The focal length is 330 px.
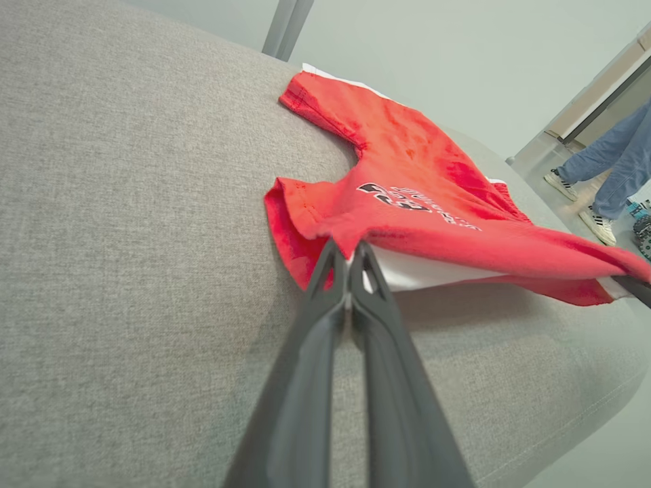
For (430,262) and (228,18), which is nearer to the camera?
(430,262)

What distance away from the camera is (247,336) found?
156 millimetres

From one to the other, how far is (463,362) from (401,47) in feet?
2.400

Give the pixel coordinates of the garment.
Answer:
(428, 204)

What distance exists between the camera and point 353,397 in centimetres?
16.8

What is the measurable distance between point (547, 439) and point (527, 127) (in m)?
1.081

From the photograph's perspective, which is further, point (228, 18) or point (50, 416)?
point (228, 18)

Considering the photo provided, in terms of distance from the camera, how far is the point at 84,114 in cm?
18.0

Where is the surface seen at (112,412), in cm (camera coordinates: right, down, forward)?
(-7.6, 6.1, 11.9)

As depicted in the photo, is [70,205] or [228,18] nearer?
[70,205]

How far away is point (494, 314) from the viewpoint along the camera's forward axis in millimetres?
264

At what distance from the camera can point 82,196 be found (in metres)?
0.153

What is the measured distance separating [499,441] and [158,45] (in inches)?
15.30

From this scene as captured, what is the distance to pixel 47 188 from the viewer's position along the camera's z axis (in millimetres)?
147

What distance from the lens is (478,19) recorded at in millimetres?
720

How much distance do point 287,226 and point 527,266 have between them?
5.71 inches

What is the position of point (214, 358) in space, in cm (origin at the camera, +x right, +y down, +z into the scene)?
(-4.8, 5.0, 14.5)

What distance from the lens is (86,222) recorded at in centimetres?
14.7
